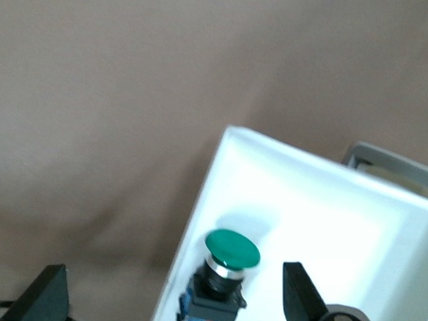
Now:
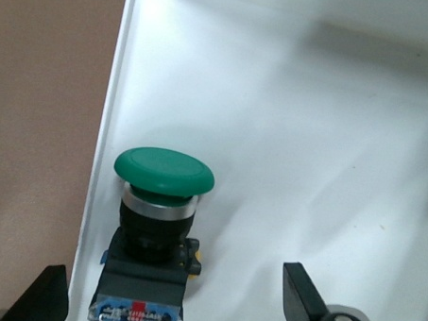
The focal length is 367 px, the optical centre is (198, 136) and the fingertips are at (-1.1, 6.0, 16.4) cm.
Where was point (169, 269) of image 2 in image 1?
[227, 304]
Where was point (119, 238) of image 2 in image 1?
[199, 282]
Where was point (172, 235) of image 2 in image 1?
[231, 286]
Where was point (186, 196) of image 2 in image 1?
[242, 267]
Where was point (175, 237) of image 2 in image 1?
[233, 287]
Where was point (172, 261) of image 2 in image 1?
[229, 299]
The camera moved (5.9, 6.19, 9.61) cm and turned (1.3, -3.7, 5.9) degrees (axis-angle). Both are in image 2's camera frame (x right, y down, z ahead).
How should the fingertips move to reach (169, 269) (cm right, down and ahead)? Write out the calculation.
Same point in image 1: (227, 304)
Lens distortion: small
Without the rotation = (227, 304) rotated by (-1.3, 3.7, -5.9) degrees = (269, 311)
Disparity in x = 269 - 169 = 100 px
Pixels from centre = 269 - 198 = 71 px
Depth = (focal length · move right - pixels from centre · move ahead) / disparity = (367 · 5.9 - 71 · 9.61) / 100 = (2165.3 - 682.31) / 100 = 1482.99 / 100 = 14.8 cm
Right of the camera = (x - centre x) · depth / focal length = (169 - 198) · 14.8 / 367 = -1.2 cm
Down from the camera = (y - centre y) · depth / focal length = (269 - 136) · 14.8 / 367 = 5.4 cm
Offset = (right, down, depth) - fingertips = (-1.2, 5.4, 14.8) - (-1.1, 6.0, 16.4) = (-0.1, -0.6, -1.6) cm
Between the fingers? yes
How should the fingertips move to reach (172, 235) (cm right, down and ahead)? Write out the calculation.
Same point in image 1: (231, 286)
Lens distortion: small
Without the rotation = (231, 286) rotated by (-1.3, 3.7, -5.9) degrees = (271, 292)
Disparity in x = 271 - 172 = 99 px
Pixels from centre = 271 - 198 = 73 px
Depth = (focal length · move right - pixels from centre · move ahead) / disparity = (367 · 5.9 - 73 · 9.61) / 99 = (2165.3 - 701.53) / 99 = 1463.77 / 99 = 14.8 cm
Right of the camera = (x - centre x) · depth / focal length = (172 - 198) · 14.8 / 367 = -1.0 cm
Down from the camera = (y - centre y) · depth / focal length = (235 - 136) · 14.8 / 367 = 4.0 cm
Offset = (right, down, depth) - fingertips = (-1.0, 4.0, 14.8) - (-1.1, 6.0, 16.4) = (0.1, -2.0, -1.6) cm
Between the fingers? no
